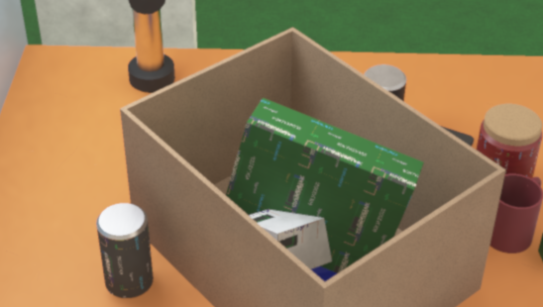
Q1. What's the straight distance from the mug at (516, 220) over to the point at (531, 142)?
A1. About 12 centimetres.

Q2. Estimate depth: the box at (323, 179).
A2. About 127 centimetres.

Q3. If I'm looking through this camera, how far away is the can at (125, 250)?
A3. About 129 centimetres.

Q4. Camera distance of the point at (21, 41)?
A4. About 177 centimetres.

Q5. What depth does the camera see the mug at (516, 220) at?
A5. About 139 centimetres.

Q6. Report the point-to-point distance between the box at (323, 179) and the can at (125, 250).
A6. About 27 centimetres.

